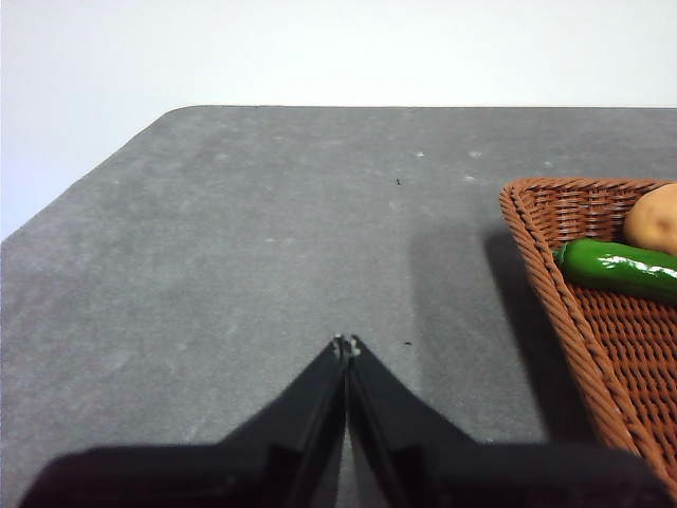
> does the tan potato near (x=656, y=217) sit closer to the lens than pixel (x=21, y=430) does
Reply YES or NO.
NO
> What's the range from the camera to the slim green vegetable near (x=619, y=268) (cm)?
about 30.9 centimetres
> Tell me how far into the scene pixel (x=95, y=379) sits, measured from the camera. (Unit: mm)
about 281 millimetres
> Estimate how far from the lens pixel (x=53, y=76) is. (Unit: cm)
about 72.0 centimetres
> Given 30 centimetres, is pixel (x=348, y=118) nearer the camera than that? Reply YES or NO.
NO
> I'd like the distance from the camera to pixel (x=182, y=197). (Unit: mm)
about 480 millimetres
